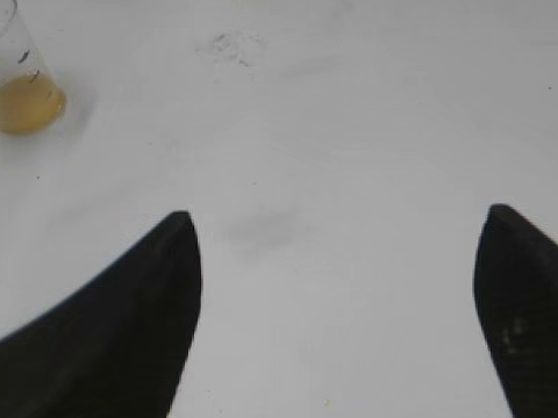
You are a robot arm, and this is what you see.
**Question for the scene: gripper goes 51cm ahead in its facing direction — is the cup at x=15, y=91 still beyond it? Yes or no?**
No.

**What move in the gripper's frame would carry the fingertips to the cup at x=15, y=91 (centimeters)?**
Using the gripper's own axes, the move from the fingertips to the cup at x=15, y=91 is 23cm to the left, 7cm down and 30cm forward.

